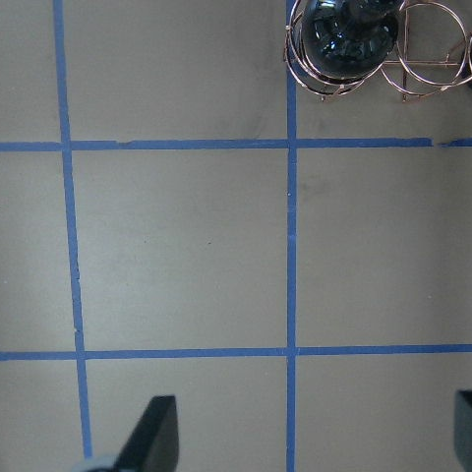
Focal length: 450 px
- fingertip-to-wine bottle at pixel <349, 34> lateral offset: 35mm to the right
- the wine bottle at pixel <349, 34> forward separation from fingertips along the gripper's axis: 163mm
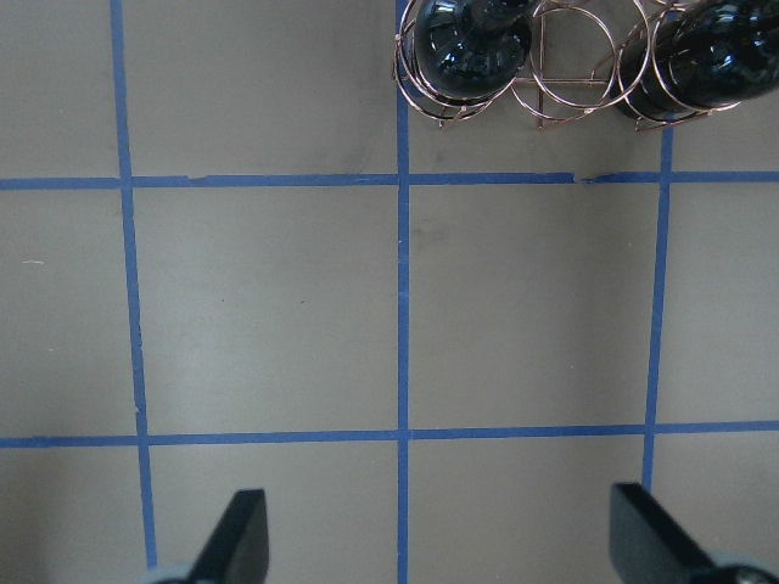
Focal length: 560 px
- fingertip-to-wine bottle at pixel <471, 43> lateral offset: 32mm to the right
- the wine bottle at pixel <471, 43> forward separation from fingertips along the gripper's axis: 170mm
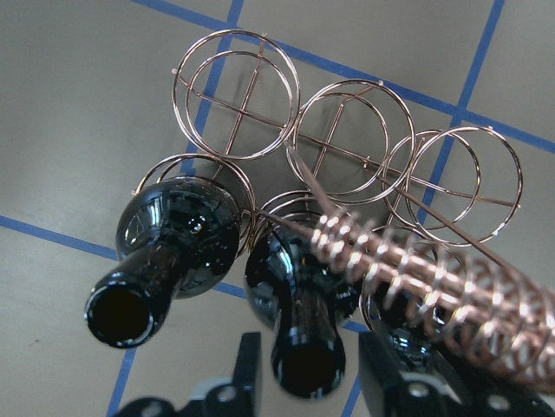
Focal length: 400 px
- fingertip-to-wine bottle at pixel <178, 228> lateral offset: 66mm to the left
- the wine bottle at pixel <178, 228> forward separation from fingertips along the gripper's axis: 56mm
